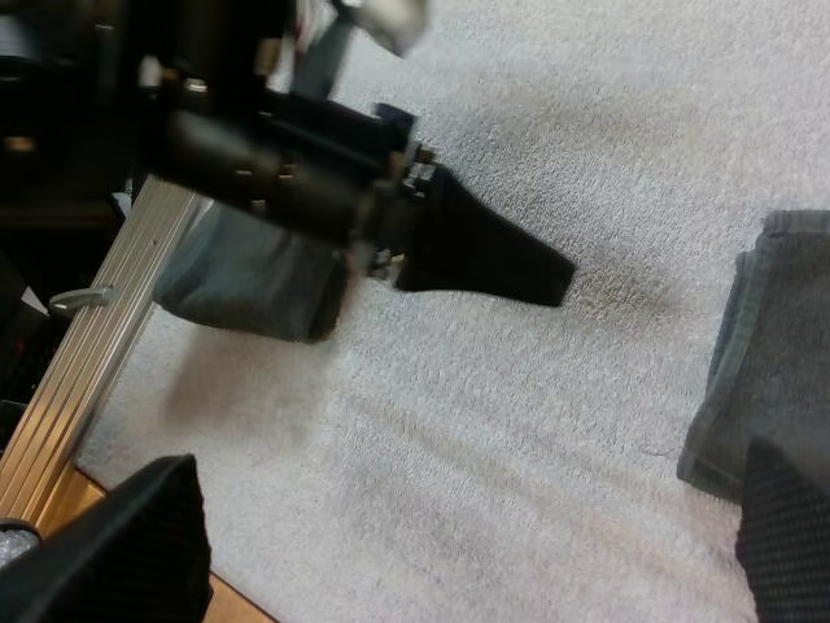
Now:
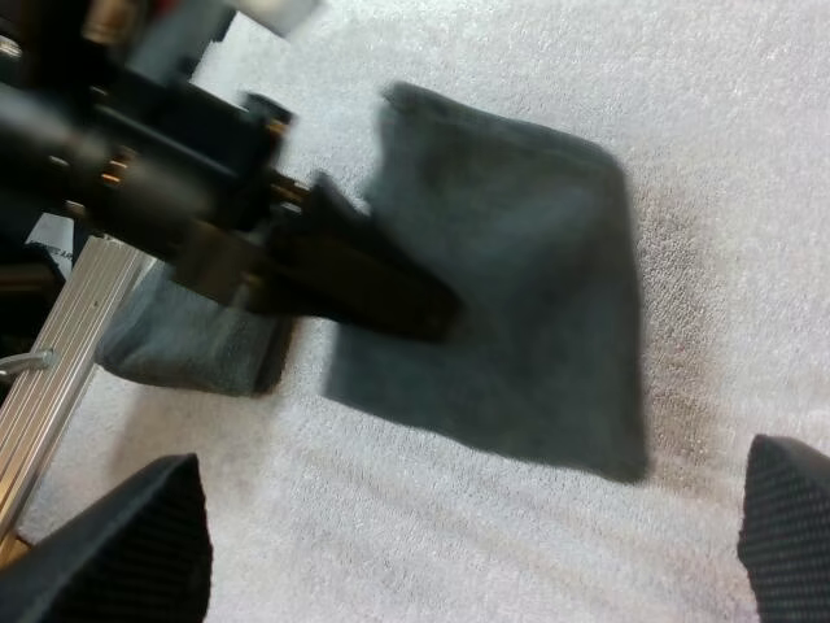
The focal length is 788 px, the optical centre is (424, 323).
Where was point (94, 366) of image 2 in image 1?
[152, 304]
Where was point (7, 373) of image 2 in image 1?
[67, 307]
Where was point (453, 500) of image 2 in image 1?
[507, 456]
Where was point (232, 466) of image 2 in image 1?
[286, 410]
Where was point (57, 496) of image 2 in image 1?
[115, 430]
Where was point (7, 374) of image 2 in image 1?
[67, 308]
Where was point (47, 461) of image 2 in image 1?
[105, 396]
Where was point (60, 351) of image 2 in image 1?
[119, 287]
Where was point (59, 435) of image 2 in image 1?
[117, 371]
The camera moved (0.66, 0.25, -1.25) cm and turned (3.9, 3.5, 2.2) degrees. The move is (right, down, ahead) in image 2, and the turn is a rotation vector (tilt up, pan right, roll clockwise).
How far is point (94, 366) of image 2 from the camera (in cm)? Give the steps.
In image 1: (152, 304)
Lens distortion: small
Corrected for the turn = (152, 304) rotated by (-3.9, -3.5, -2.2) degrees = (97, 370)
Parallax in y = 370 - 366 = 4 px, too small to triangulate
Depth by eye ≈ 69.5 cm
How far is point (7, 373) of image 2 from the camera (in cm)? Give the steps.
In image 1: (67, 307)
Lens distortion: small
Corrected for the turn = (67, 307) rotated by (-3.9, -3.5, -2.2) degrees = (7, 376)
Parallax in y = 376 - 373 = 3 px, too small to triangulate
Depth by eye ≈ 72.6 cm
